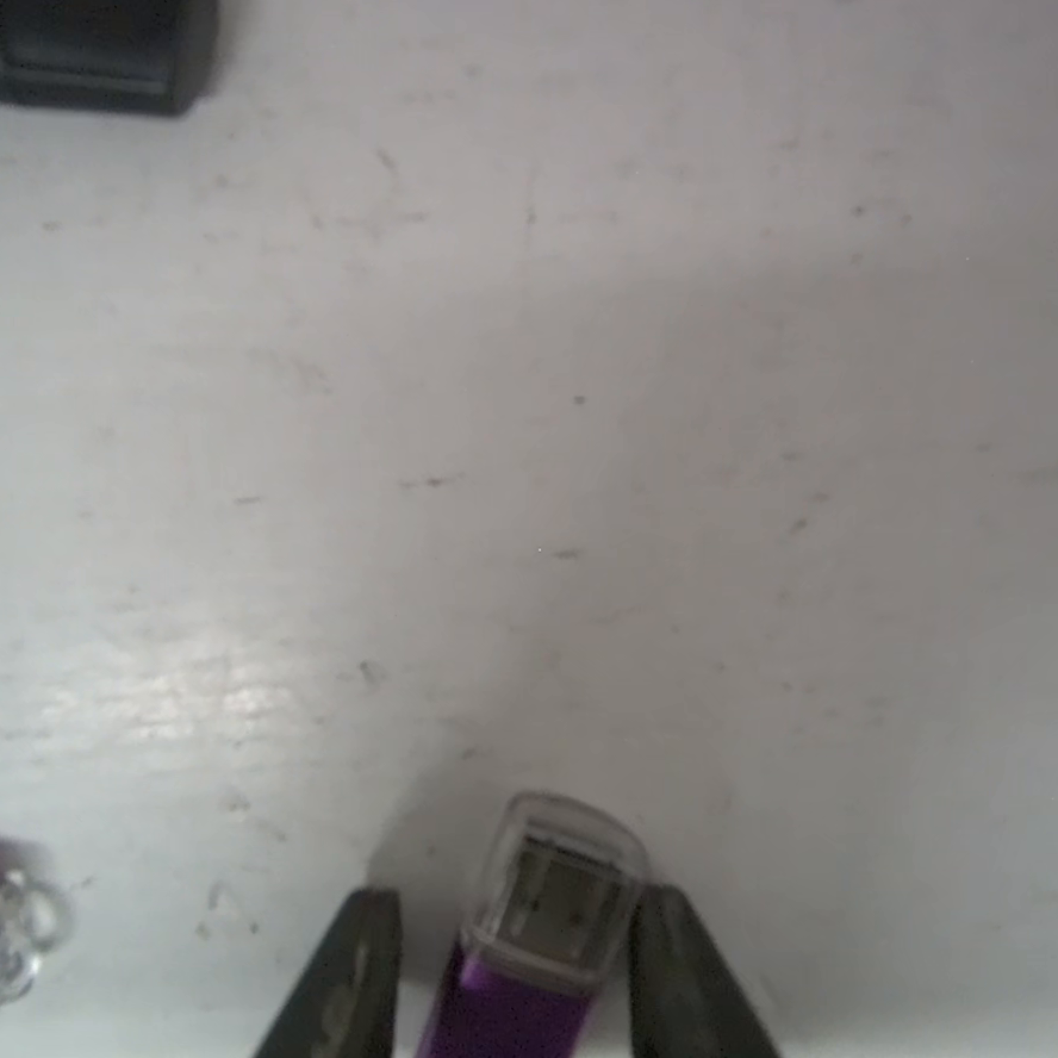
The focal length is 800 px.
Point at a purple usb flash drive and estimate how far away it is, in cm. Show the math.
Pixel: (545, 931)
Endpoints: (443, 979), (580, 1031)
Apparent size = sqrt((580 - 443)**2 + (1031 - 979)**2) = 147 px
Physical size ~ 1.6 cm
Depth = focal length * physical size / apparent size = 800 * 1.6 / 147 = 8.7 cm
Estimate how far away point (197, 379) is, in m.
0.082
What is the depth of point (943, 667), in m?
0.089
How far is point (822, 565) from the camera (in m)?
0.087
